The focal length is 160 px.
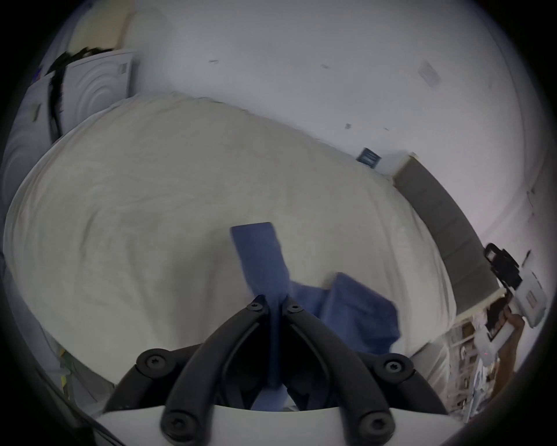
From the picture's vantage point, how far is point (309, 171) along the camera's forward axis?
59.1 cm

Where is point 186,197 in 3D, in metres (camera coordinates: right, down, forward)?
(-0.192, -0.055, 0.308)

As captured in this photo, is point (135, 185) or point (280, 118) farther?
point (280, 118)

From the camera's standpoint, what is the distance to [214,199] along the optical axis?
33.4 centimetres

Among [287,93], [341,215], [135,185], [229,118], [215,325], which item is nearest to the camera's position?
[215,325]

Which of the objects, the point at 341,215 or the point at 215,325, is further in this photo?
the point at 341,215

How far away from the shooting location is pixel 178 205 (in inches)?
11.46

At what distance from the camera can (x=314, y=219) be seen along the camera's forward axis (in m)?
0.426

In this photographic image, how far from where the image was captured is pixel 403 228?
2.107 ft

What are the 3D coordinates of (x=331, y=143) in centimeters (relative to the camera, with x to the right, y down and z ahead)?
(37.6, -57.9, 105.9)

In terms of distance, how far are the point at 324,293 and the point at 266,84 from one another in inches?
43.62

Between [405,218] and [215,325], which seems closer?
[215,325]

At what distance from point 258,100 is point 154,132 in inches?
28.21

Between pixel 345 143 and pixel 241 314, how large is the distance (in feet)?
4.143

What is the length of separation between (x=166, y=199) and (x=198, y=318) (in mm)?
238

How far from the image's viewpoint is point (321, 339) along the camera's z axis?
0.197 ft

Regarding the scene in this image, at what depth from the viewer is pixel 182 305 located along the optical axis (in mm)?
196

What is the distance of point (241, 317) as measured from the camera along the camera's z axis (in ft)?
0.261

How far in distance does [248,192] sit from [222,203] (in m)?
0.076

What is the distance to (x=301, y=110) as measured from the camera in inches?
35.32

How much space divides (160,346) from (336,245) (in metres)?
0.414

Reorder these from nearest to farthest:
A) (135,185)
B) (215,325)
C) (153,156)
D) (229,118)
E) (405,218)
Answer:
(215,325)
(135,185)
(153,156)
(229,118)
(405,218)

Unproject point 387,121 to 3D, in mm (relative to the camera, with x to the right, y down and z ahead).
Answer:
(784, -740, 872)
